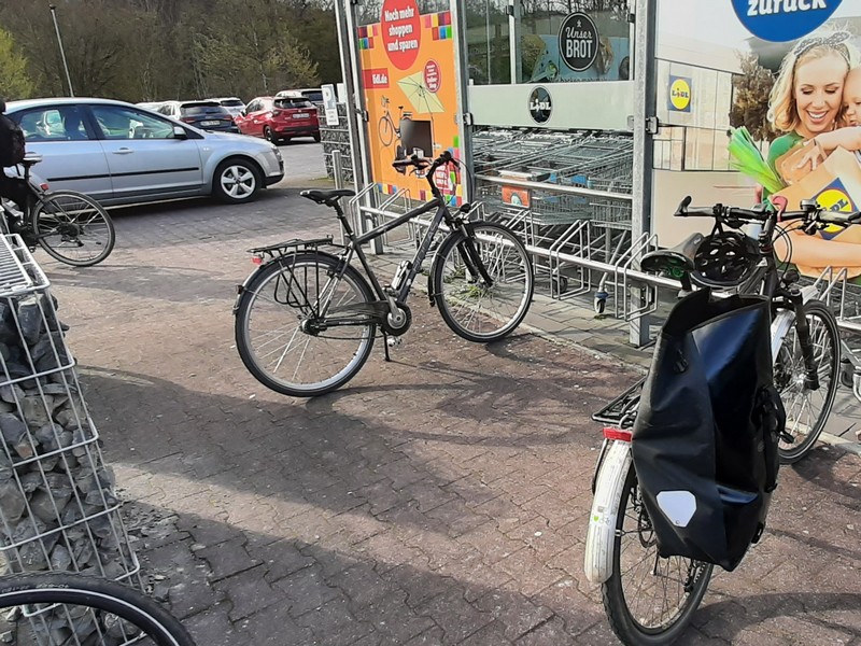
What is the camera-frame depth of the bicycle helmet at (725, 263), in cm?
256.6
